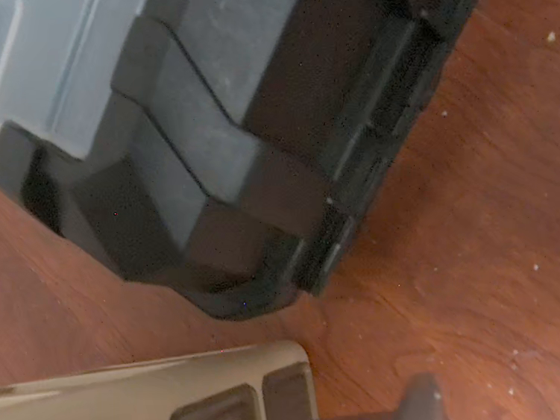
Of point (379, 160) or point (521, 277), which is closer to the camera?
point (379, 160)

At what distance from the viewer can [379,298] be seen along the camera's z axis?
27.8 centimetres

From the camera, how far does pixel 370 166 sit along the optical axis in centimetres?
19.7

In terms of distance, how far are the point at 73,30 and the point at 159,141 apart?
1.49 inches

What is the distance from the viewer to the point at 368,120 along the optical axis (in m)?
0.189

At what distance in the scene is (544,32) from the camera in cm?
26.9

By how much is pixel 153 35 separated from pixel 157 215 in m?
0.042

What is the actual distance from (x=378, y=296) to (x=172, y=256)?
0.165 meters

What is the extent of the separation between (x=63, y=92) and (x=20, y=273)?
0.958 ft

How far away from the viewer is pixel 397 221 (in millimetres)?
280

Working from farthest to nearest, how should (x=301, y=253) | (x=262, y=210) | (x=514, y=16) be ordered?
(x=514, y=16)
(x=301, y=253)
(x=262, y=210)

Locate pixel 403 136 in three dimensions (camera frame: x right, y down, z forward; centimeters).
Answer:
(4.5, -2.4, 20.7)

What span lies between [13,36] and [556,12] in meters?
0.239

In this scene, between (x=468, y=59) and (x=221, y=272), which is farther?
(x=468, y=59)

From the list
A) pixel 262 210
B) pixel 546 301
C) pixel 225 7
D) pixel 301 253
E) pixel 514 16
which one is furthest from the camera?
pixel 514 16

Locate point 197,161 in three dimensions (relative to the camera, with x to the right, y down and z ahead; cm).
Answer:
(-2.2, -1.1, 13.2)

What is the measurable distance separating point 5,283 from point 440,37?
0.349 meters

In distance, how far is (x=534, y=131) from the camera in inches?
10.41

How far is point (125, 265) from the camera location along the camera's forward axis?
0.463ft

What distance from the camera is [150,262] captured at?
0.461 feet

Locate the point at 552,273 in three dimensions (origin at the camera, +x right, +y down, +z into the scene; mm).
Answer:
(124, 30, 254)

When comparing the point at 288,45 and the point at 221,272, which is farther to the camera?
the point at 221,272

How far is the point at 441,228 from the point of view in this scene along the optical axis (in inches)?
10.72
